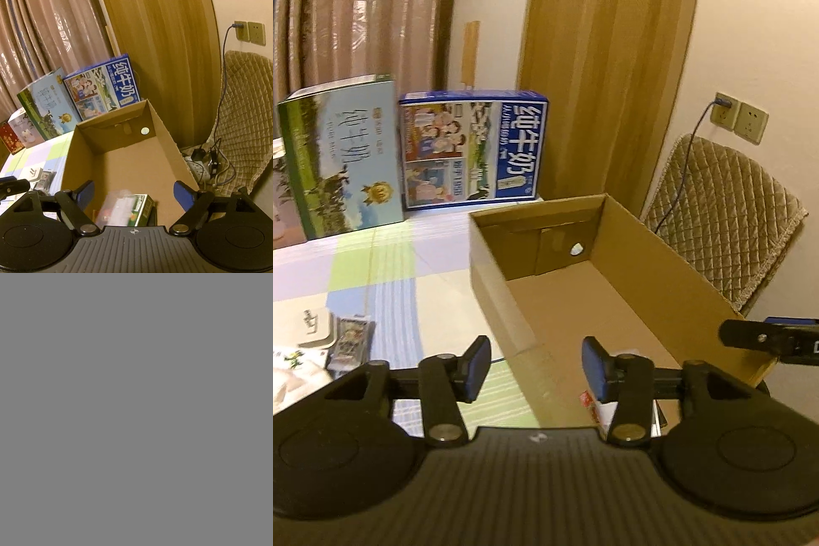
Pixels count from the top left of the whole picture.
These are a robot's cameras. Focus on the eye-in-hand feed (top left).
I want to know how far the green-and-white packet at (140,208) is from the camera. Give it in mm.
276 mm
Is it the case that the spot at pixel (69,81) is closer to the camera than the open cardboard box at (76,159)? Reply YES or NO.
NO
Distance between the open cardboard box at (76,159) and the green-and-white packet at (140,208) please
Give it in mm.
185 mm
